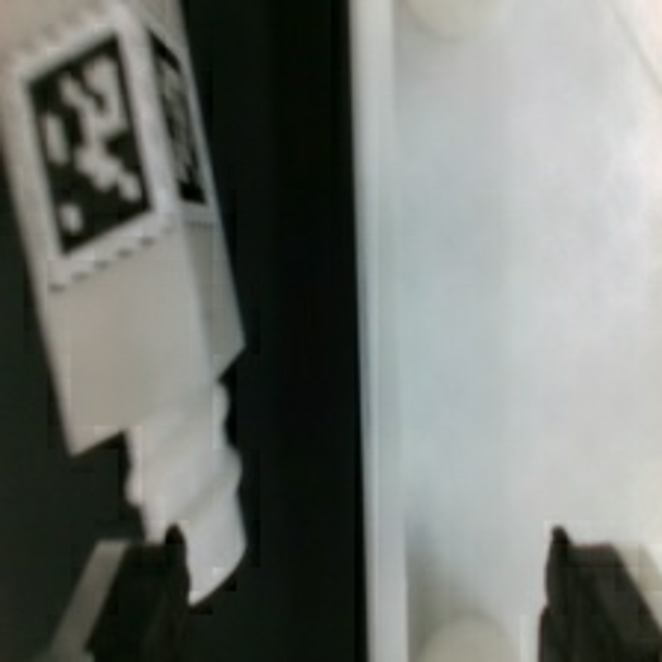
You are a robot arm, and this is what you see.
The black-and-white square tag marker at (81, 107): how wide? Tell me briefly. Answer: Around 18 millimetres across.
